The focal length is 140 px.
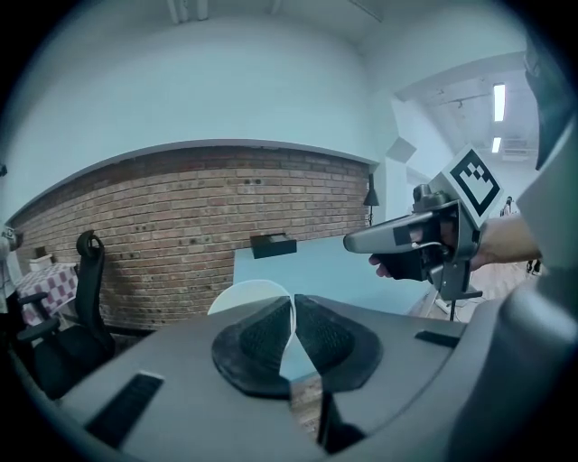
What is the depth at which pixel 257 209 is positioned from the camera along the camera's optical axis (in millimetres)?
892

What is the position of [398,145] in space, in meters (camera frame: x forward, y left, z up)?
(0.896, -0.951, 0.728)

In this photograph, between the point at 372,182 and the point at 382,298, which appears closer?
the point at 382,298

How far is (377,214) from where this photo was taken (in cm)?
115.5

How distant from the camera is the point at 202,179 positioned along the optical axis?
73.7cm

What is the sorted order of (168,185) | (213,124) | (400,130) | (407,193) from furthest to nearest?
1. (407,193)
2. (400,130)
3. (168,185)
4. (213,124)

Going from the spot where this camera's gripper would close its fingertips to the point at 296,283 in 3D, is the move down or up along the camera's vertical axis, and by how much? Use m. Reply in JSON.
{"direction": "down", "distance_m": 0.156}

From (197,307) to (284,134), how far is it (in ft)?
4.42

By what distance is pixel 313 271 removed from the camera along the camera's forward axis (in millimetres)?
587

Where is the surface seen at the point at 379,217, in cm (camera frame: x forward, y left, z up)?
(113.8, -83.6, 10.9)

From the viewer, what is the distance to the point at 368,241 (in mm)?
139

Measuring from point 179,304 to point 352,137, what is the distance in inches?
72.88

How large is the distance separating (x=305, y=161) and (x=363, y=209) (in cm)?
73.1

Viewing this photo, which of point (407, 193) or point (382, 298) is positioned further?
point (407, 193)

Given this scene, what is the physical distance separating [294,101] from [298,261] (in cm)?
101.3

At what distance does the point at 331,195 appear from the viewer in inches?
42.36

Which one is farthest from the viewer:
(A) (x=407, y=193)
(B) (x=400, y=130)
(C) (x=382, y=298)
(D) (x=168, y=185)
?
(A) (x=407, y=193)

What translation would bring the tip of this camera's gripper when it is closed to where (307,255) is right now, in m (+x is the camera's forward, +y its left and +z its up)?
(0.648, -0.091, -0.100)

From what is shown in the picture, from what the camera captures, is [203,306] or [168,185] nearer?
[168,185]

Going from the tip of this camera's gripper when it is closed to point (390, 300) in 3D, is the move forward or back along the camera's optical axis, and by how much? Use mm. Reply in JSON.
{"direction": "forward", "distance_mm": 237}

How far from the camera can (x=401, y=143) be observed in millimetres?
867

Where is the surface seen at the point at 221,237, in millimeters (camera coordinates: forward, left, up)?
(836, 445, -60)

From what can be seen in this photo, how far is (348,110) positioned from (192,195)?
1317 millimetres

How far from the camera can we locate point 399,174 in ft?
3.55

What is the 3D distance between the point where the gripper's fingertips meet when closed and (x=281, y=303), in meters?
0.02

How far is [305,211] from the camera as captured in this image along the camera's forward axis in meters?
1.02

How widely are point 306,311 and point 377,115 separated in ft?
5.15
